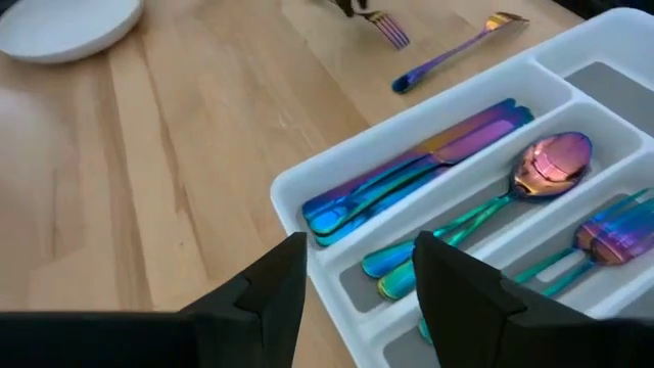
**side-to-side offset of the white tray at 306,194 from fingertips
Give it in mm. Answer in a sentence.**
The left/right gap between the gripper fingers and the white tray at 306,194 measures 30 millimeters left.

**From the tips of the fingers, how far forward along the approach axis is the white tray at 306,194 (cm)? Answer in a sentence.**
Counting only the direction the gripper points, the white tray at 306,194 is ahead of the jaw tips by 15.0 centimeters.

